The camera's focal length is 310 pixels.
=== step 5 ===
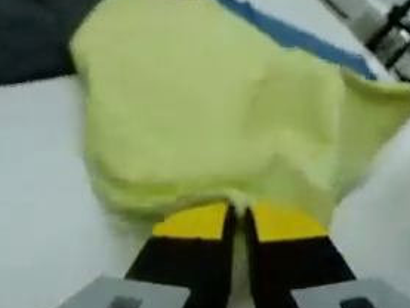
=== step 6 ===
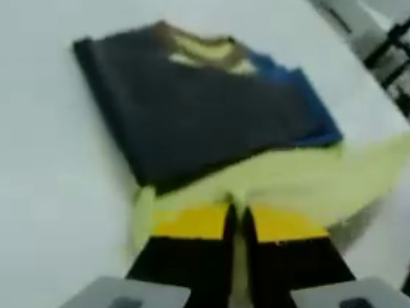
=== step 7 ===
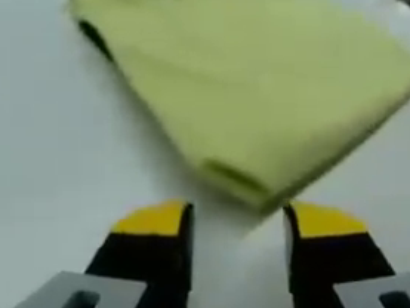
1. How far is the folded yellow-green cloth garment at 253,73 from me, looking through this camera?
20.6 centimetres
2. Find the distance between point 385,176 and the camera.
18.2 centimetres
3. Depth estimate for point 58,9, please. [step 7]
19.9 centimetres
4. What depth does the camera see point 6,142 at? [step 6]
18.7 centimetres
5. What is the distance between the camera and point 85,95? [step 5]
21.5 centimetres
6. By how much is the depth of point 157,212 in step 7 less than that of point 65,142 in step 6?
11.1 centimetres
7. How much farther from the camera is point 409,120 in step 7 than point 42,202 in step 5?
7.7 centimetres
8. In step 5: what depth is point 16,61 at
19.1 centimetres
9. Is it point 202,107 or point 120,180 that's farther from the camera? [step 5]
point 202,107
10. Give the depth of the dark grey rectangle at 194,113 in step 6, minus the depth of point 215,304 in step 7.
17.8 centimetres
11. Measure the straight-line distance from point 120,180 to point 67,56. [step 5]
10.7 centimetres
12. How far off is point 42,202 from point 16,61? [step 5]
10.5 centimetres
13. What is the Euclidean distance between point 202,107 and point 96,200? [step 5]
12.6 centimetres
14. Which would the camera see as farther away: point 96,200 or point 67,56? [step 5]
point 67,56
